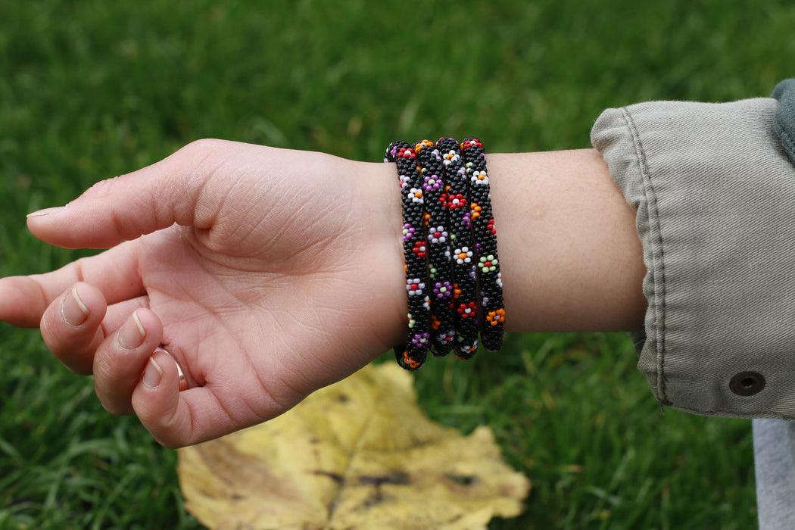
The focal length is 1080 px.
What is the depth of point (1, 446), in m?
0.378
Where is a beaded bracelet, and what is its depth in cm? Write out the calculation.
Position in the image: (413, 255)
Edge pixels: (404, 142), (417, 368)
Size in the image = √((417 − 404)² + (368 − 142)²) = 226 px
True size ≈ 6.7 cm
Depth = focal length × true size / size in the image = 1080 × 6.7 / 226 = 32.0 cm
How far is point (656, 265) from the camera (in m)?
0.302
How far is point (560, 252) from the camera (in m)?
0.329
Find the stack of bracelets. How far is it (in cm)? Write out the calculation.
Position in the image: (447, 250)
Edge pixels: (441, 139), (457, 355)
Size in the image = √((457 − 441)² + (355 − 139)²) = 217 px
True size ≈ 6.4 cm
Depth = focal length × true size / size in the image = 1080 × 6.4 / 217 = 31.9 cm
